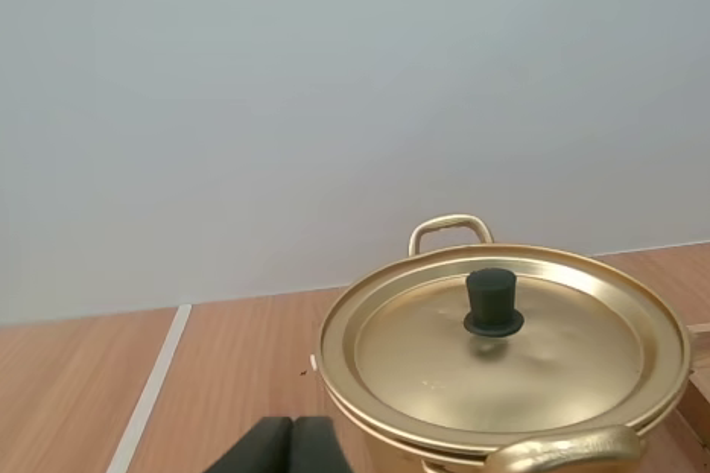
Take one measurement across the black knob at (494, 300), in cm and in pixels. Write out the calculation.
Actual size ≈ 3.2 cm
Endpoints: (494, 268), (494, 336)
Size in pixels = 336 - 268 = 68 px
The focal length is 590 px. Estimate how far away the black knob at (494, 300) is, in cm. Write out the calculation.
Distance from the camera = focal length * actual size / size in pixels = 590 * 3.2 / 68 = 27.8 cm
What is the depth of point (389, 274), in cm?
34.5
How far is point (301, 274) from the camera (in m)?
0.49
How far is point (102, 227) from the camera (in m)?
0.47
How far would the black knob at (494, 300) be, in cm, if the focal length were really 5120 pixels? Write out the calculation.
Distance from the camera = focal length * actual size / size in pixels = 5120 * 3.2 / 68 = 240.9 cm
